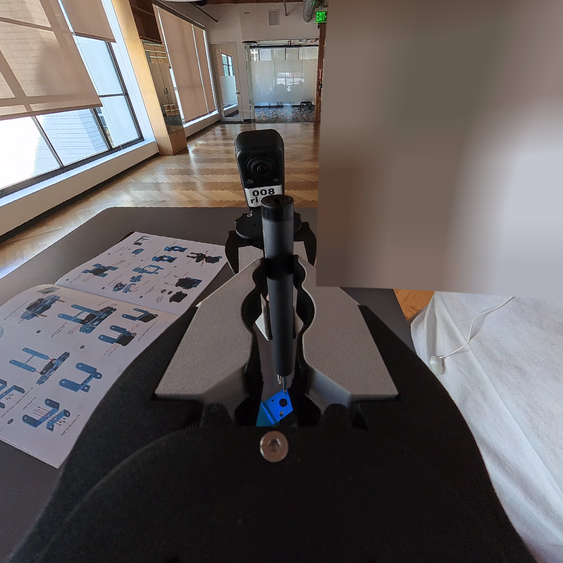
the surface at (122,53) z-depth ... 453.5 cm
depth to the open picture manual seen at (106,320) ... 36.2 cm
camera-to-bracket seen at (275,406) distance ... 22.9 cm
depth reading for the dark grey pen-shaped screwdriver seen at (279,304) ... 15.0 cm
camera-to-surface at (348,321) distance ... 8.7 cm
